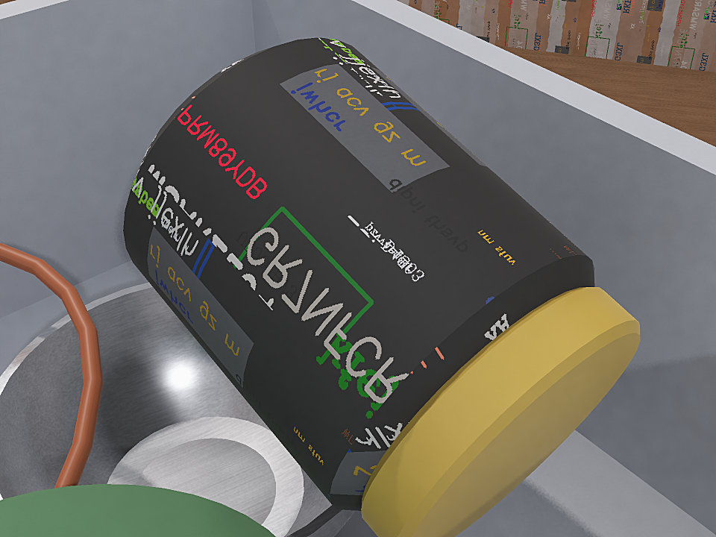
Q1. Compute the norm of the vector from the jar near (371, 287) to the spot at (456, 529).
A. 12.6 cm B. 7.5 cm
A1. B

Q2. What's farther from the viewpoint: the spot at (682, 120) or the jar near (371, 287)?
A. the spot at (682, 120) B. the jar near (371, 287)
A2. A

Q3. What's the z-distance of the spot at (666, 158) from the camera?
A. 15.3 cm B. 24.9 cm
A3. B

